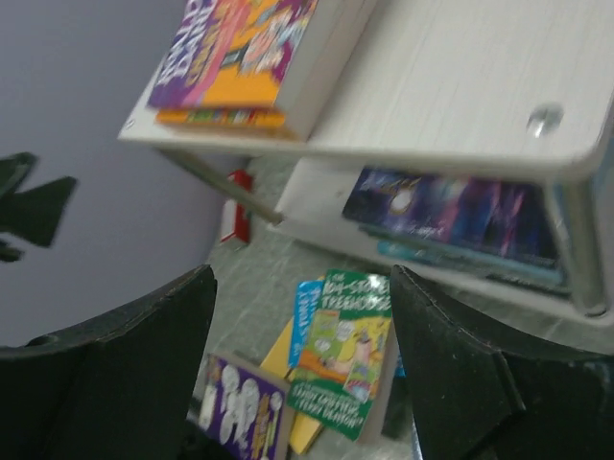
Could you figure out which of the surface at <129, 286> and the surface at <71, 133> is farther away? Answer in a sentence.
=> Of the surface at <129, 286> and the surface at <71, 133>, the one with the larger depth is the surface at <129, 286>.
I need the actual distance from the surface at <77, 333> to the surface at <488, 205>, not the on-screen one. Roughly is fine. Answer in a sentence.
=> Measured point to point, the surface at <77, 333> and the surface at <488, 205> are 31 cm apart.
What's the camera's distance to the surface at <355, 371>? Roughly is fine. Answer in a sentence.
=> The z-distance from the camera to the surface at <355, 371> is 46 cm.
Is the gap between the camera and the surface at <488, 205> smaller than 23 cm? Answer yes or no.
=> No
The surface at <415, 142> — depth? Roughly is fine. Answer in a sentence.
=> The z-distance from the camera to the surface at <415, 142> is 18 cm.
